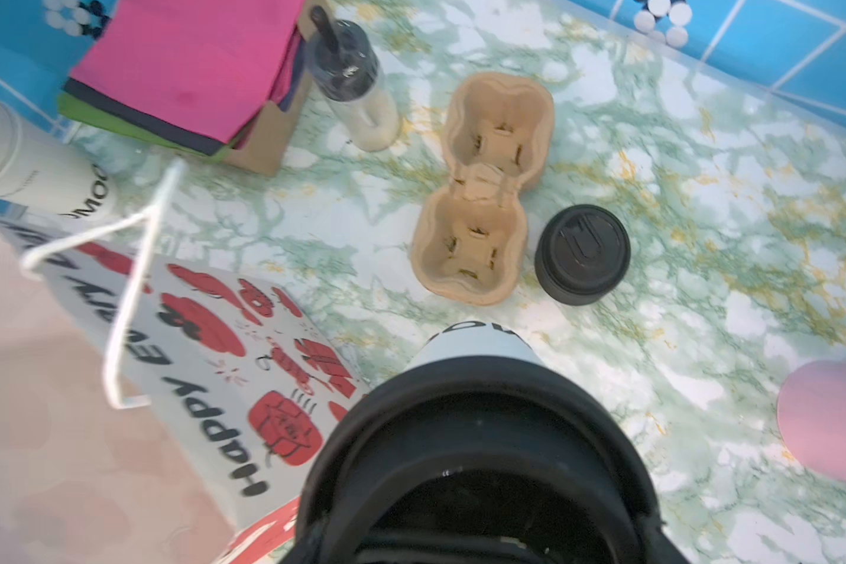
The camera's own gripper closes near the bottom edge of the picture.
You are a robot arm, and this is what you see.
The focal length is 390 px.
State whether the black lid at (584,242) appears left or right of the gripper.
The black lid at (584,242)? right.
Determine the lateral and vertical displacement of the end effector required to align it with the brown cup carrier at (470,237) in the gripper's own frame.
The gripper should go 0.1 cm left and 3.5 cm down.
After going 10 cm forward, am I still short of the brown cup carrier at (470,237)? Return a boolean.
true
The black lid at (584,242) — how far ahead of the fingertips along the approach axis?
Looks like 30.1 cm.
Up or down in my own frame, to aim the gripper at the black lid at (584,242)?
In gripper coordinates, the vertical direction toward the black lid at (584,242) is down.
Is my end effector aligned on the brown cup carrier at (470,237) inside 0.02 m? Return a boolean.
false
